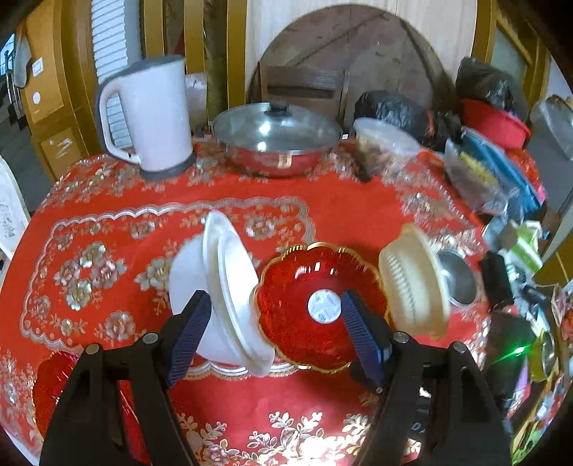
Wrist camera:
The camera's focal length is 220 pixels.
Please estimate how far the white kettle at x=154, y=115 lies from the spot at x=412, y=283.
0.46 m
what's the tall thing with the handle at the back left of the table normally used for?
it's a kettle, normally used for boiling water.
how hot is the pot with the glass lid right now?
i can't tell how hot the pot is from a photo.
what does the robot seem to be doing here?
it seems to be handling or sorting dishes on a table.
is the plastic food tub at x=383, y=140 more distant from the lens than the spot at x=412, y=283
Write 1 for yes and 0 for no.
1
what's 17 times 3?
it's 51
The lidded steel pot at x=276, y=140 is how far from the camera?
0.48 m
